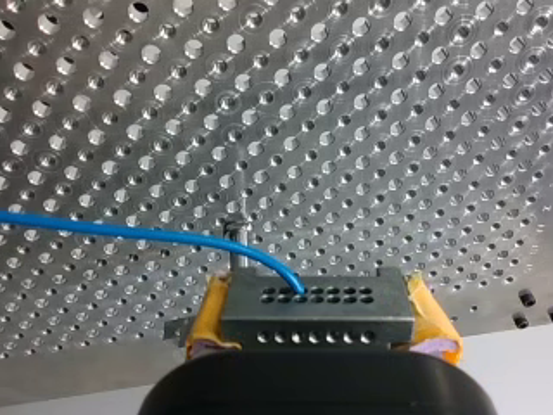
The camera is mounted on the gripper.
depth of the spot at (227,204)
around 12.4 inches
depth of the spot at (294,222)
around 13.0 inches
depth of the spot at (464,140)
around 11.7 inches
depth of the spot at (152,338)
around 15.6 inches
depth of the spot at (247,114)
around 10.9 inches
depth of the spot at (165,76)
around 10.3 inches
